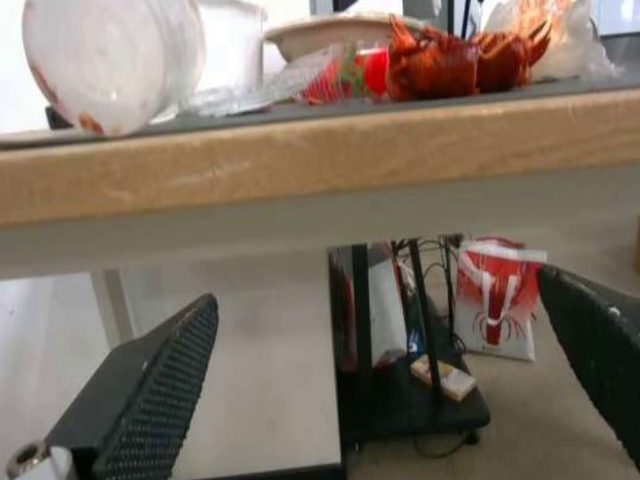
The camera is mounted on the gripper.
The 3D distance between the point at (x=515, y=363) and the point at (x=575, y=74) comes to 1.25m.
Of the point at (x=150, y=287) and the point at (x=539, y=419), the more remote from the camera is the point at (x=539, y=419).
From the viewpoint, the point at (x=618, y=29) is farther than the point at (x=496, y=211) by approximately 2.19m.
